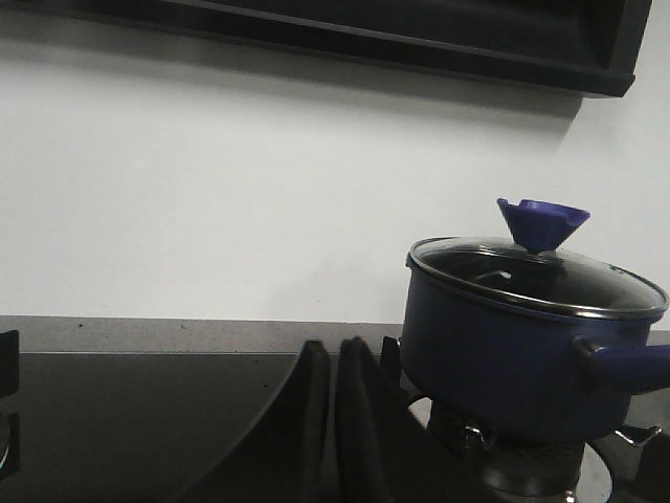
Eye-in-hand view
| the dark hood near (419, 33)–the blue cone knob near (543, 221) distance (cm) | 26.8 |
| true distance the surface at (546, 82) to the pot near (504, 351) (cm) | 35.6 |
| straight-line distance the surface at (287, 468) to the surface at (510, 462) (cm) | 30.9 |
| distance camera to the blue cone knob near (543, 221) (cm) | 33.6 |
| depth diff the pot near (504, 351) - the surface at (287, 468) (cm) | 24.0 |
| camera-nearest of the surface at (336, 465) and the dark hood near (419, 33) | surface at (336, 465) |
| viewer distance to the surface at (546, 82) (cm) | 55.0 |
